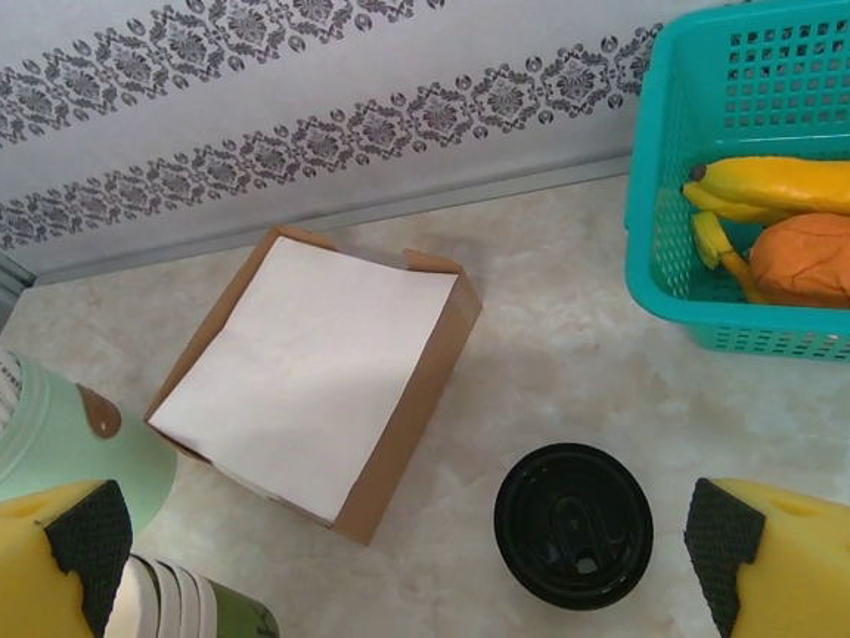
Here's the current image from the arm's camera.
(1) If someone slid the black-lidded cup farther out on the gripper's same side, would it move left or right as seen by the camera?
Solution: Right.
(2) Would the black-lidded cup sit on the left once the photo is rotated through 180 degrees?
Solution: Yes.
